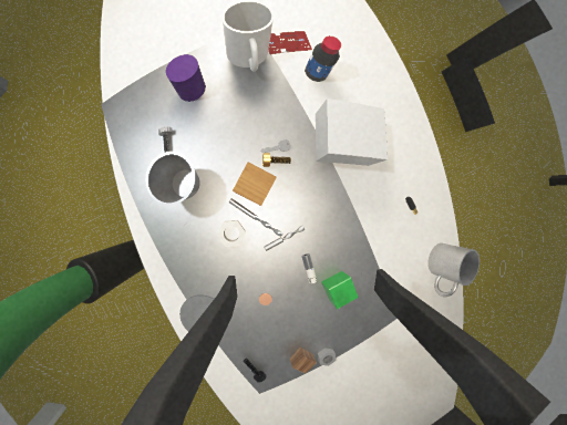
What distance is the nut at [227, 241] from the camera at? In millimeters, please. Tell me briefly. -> 352 millimeters, roughly.
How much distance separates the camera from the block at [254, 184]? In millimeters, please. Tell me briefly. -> The depth is 328 millimeters.
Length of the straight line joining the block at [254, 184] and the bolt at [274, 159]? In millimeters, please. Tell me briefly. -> Around 60 millimeters.
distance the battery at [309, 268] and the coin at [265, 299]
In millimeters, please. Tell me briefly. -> About 93 millimeters, straight-line.
